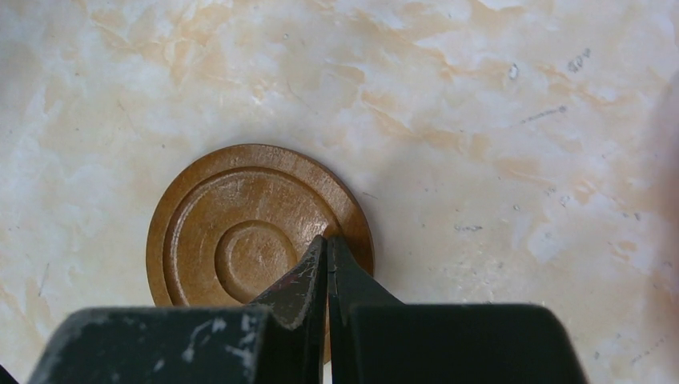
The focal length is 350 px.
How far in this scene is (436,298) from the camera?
0.155 m

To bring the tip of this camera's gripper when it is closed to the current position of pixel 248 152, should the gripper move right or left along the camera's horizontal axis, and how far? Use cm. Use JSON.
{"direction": "left", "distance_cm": 3.8}

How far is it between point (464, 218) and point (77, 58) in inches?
8.31

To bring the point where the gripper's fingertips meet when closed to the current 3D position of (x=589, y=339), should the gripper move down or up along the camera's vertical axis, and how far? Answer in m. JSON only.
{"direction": "down", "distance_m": 0.041}

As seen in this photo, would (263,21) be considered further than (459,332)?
Yes

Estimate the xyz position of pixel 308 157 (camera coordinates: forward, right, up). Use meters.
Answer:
(0.161, -0.014, 0.017)

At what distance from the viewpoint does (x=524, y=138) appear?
5.73 inches

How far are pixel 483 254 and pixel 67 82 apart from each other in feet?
0.743

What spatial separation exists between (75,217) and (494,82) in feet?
0.721

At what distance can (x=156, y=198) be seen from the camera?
17.6 centimetres

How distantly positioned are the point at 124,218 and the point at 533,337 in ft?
0.646

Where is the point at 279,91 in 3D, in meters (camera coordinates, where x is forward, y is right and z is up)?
(0.162, -0.028, 0.048)

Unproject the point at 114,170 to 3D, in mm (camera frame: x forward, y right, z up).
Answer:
(179, -118, 12)

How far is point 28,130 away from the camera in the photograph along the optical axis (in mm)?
187

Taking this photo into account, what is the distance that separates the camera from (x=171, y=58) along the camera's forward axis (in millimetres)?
171

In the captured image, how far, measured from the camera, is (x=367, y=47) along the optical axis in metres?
0.155

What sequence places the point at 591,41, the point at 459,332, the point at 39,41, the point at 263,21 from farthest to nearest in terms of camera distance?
the point at 39,41
the point at 263,21
the point at 591,41
the point at 459,332

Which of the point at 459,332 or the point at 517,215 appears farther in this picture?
the point at 517,215

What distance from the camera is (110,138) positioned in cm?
17.9

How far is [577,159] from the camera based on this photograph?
0.468 feet

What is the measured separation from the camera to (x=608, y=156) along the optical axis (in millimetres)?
141

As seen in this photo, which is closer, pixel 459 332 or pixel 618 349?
pixel 459 332

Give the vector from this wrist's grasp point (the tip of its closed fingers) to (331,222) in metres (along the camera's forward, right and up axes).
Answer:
(0.007, 0.000, 0.008)

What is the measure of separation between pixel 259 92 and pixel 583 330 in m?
0.178

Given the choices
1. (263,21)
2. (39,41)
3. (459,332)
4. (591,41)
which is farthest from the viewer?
(39,41)

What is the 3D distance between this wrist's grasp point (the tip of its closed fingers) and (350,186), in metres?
0.028

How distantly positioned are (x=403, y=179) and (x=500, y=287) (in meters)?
0.063
